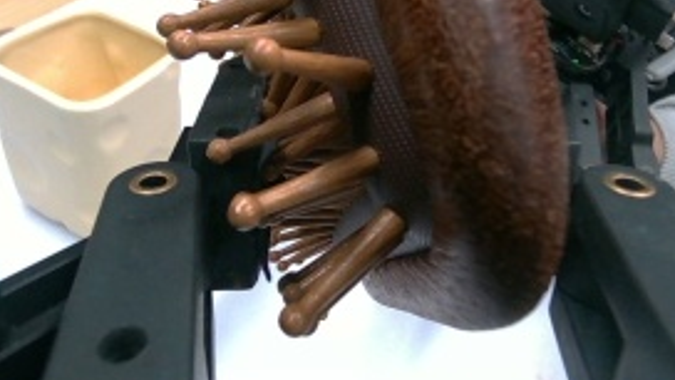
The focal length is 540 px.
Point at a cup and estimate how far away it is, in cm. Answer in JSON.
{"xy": [80, 70], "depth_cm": 33.5}
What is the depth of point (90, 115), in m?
0.256
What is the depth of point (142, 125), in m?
0.291
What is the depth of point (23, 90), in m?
0.259
